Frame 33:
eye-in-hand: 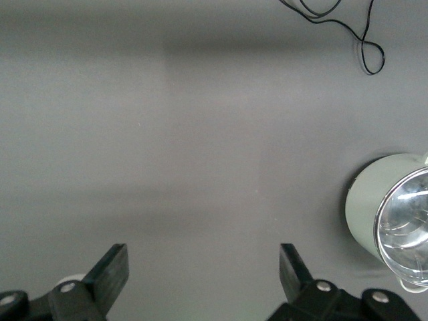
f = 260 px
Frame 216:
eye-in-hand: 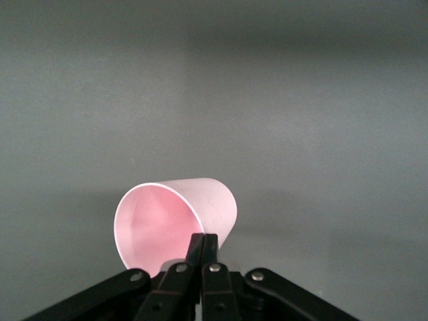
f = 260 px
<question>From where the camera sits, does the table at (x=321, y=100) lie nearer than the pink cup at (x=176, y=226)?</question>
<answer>No.</answer>
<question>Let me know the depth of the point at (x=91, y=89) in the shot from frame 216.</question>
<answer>34.9 cm.</answer>
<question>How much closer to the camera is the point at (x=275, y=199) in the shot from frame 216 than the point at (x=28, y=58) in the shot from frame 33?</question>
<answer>21.6 cm.</answer>
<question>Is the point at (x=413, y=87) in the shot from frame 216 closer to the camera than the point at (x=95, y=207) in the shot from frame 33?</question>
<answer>Yes.</answer>
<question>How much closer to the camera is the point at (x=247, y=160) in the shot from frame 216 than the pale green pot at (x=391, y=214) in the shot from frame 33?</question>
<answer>24.4 cm.</answer>
